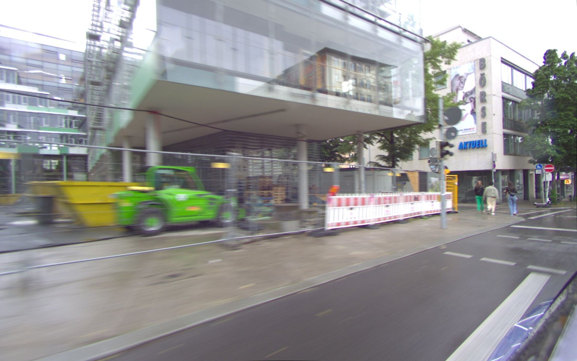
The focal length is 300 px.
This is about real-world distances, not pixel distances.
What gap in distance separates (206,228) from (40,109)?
213ft

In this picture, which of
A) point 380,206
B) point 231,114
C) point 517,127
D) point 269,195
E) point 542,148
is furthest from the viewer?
point 517,127

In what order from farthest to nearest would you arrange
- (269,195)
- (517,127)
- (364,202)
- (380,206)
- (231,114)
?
(517,127)
(269,195)
(231,114)
(380,206)
(364,202)

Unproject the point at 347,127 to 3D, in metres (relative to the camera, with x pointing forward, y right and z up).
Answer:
(17.18, 3.62, 2.77)

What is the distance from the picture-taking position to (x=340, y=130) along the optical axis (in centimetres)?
1817

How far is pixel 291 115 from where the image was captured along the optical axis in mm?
13406

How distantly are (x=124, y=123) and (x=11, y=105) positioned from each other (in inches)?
2318

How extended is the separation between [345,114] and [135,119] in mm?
9519

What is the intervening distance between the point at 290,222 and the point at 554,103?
89.9ft

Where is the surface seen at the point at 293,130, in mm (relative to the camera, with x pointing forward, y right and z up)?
(17792, 527, 2660)

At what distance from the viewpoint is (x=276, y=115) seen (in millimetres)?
13374

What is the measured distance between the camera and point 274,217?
323 inches

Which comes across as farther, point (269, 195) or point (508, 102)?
point (508, 102)

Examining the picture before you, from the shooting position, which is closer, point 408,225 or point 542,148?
point 408,225

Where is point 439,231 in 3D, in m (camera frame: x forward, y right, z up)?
(8.93, 4.64, -1.57)

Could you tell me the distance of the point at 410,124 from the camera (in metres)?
19.2

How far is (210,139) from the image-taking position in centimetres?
2142

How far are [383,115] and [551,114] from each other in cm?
2007

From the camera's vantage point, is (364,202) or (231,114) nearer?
(364,202)

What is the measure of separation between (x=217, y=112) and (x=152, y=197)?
16.6 ft

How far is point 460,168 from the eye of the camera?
1049 inches

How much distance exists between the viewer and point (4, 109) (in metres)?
52.8

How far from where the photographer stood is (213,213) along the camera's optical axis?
9.51m
